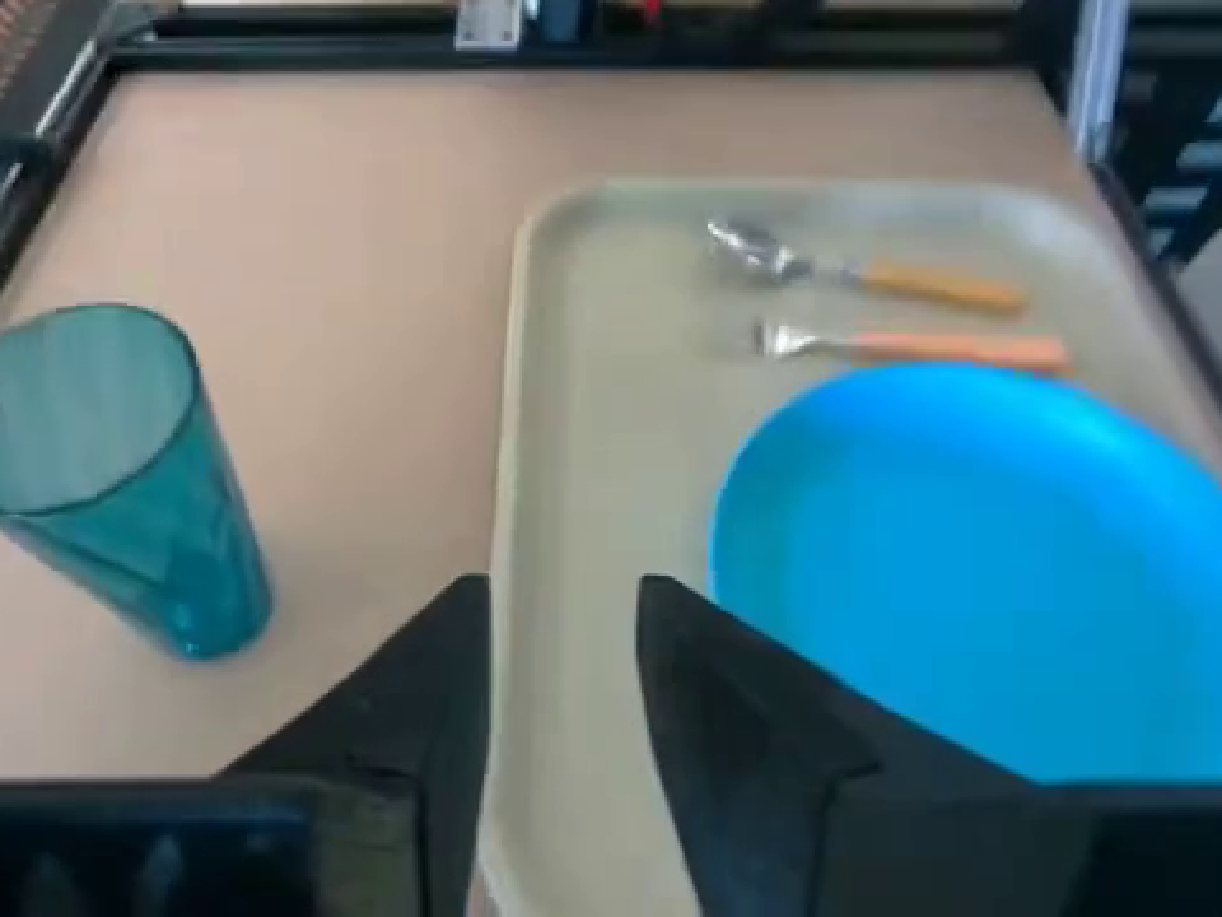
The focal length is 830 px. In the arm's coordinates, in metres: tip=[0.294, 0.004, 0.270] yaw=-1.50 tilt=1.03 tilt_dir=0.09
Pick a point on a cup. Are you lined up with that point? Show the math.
Cup: at (80, 454)
Where the gripper would land if lowered vertically: below the image
Gap right in the image ≈ -0.181 m
Gap up in the image ≈ 0.156 m
Image right, in the arm's axes = (cos(yaw), sin(yaw)) = (cos(-1.50), sin(-1.50)) = (0.071, -0.997)
Image up, in the arm's axes = (-sin(yaw), cos(yaw)) = (0.997, 0.071)
Move = gap right * image right + gap up * image up = -0.181 * (0.071, -0.997) + 0.156 * (0.997, 0.071) = (0.143, 0.192) m
Goal = tip + move = (0.294, 0.004) + (0.143, 0.192) = (0.437, 0.196) m
Length of the move = sqrt(0.143^2 + 0.192^2) = 0.239 m
Lined up (within 0.02 m)? 0.239 >= 0.02, so no
